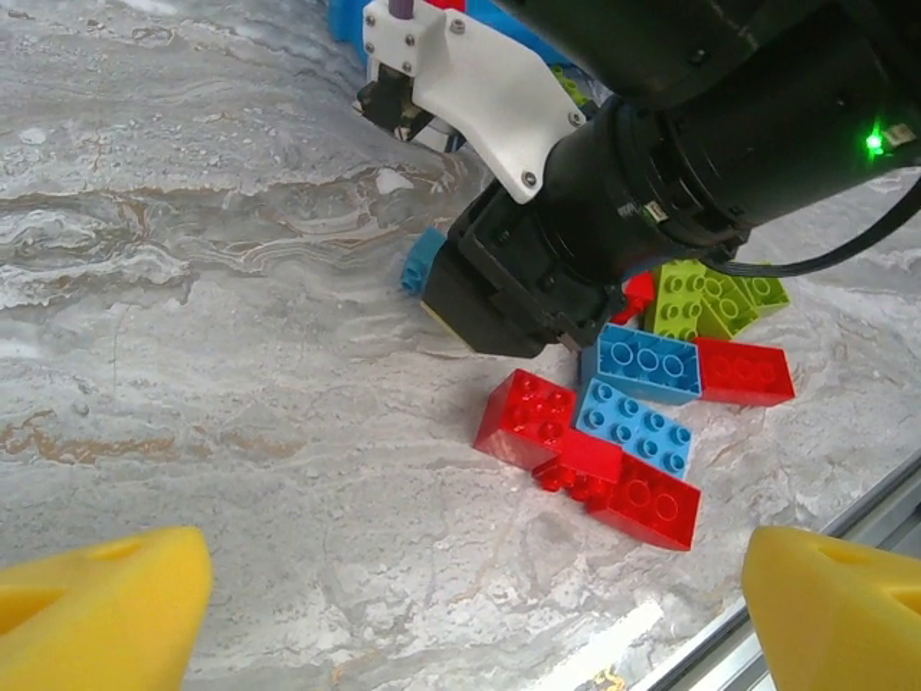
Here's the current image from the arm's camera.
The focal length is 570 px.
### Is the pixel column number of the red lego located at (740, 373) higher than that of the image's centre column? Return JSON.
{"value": "yes"}

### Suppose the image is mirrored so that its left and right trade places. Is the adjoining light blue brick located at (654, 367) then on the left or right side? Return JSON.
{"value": "left"}

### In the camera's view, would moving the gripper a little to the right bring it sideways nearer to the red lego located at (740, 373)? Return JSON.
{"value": "yes"}

